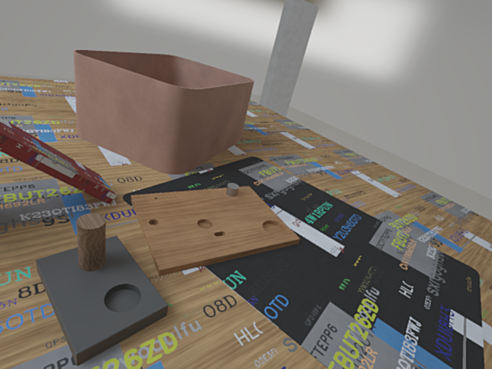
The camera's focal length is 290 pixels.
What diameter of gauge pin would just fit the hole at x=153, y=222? 11 mm
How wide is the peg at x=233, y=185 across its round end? 18 mm
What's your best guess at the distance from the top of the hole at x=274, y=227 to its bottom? 6 mm
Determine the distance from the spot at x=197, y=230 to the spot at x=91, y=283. 126 mm
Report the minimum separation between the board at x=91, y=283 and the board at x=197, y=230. 16 mm
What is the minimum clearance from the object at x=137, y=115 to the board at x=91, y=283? 177 mm
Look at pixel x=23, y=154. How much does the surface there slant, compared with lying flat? 90 deg
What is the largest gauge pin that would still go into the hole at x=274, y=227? 33 mm
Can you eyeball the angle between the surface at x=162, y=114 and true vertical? 0 deg
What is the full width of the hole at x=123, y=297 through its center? 28 mm
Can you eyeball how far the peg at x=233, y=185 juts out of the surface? 14 mm
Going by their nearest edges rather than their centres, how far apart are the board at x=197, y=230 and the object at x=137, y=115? 64 mm
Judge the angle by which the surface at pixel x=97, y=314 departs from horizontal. 0 deg
